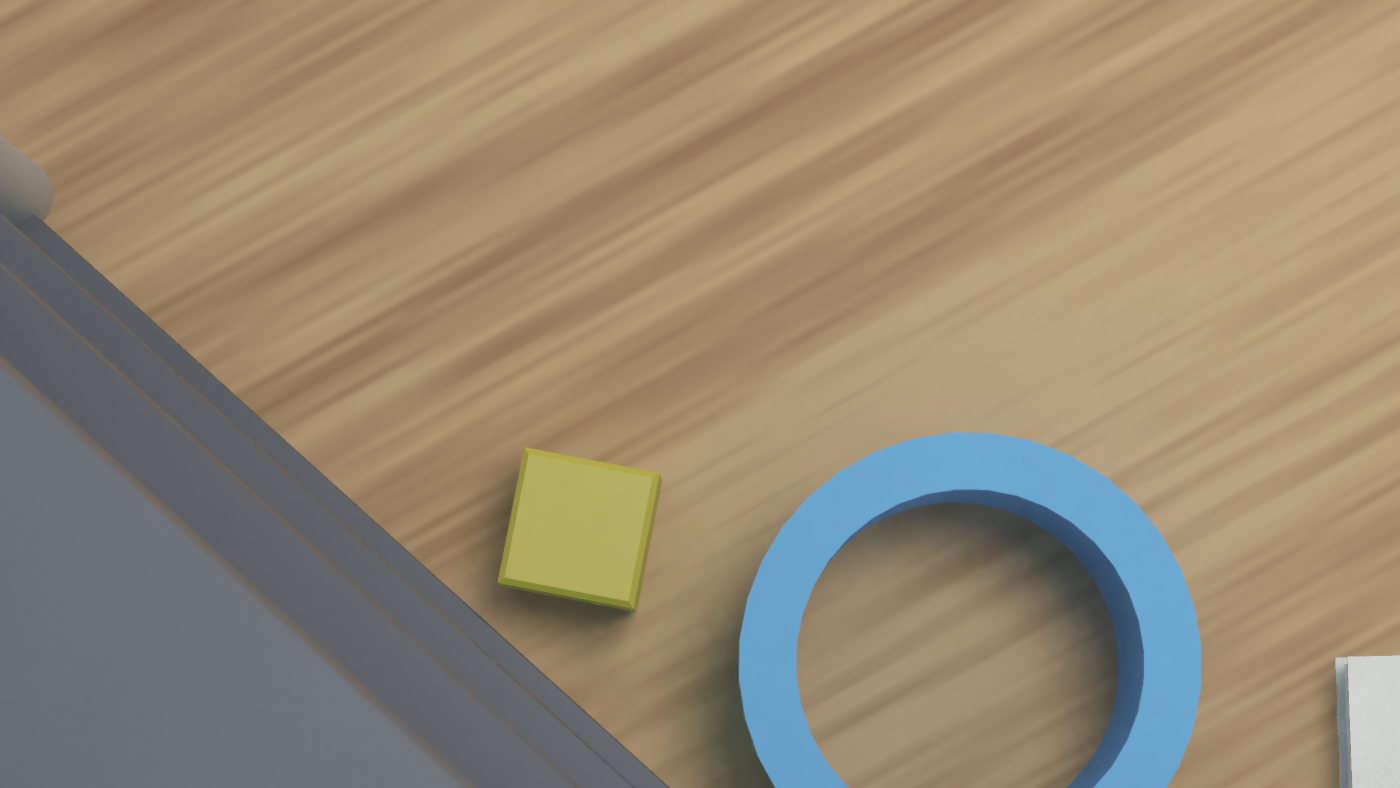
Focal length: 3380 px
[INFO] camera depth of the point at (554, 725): 0.624 m.
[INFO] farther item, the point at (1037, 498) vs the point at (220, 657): The point at (1037, 498).
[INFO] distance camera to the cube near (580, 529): 0.757 m.
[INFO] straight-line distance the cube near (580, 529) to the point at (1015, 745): 0.115 m.
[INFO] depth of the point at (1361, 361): 0.791 m.
